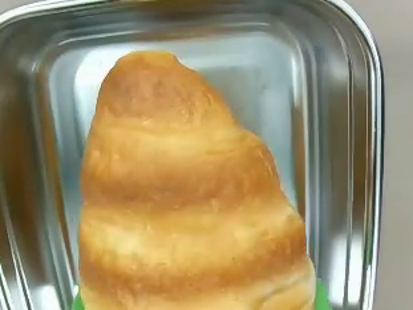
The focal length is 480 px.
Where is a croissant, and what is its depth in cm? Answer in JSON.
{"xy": [188, 253], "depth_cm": 10.1}
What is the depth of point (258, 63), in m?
0.181
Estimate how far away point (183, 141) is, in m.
0.103
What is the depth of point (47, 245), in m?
0.190
